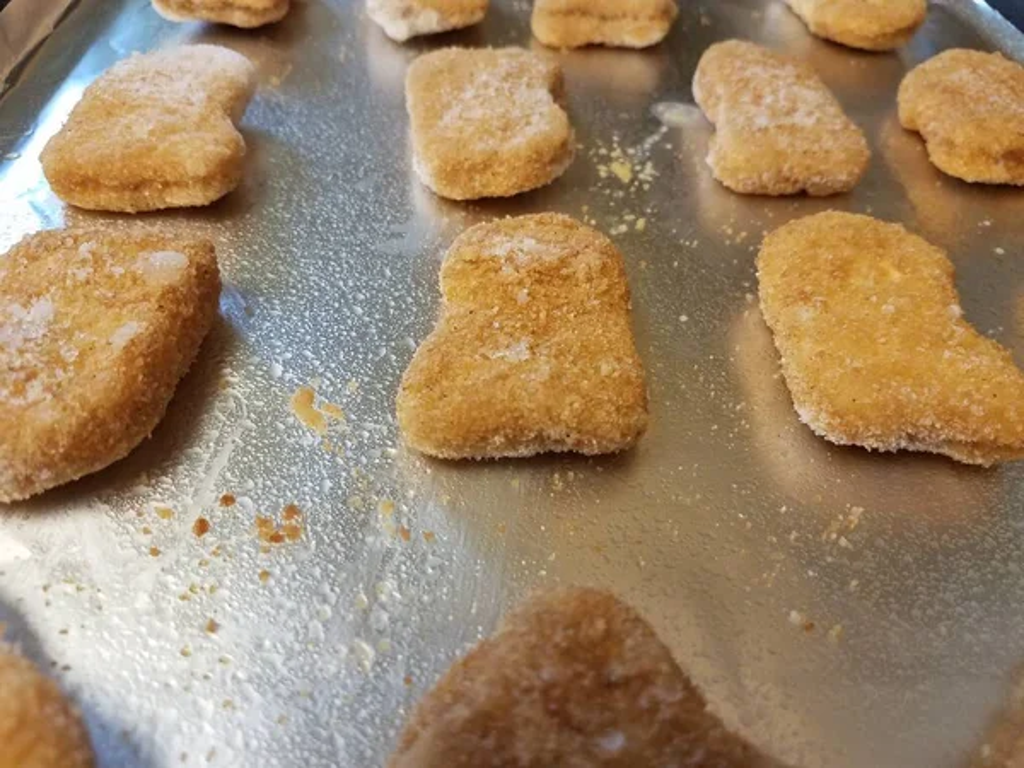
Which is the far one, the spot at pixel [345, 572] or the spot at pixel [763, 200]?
the spot at pixel [763, 200]

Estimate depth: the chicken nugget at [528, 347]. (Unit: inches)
10.0 in

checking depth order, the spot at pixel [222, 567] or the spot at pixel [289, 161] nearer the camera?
the spot at pixel [222, 567]

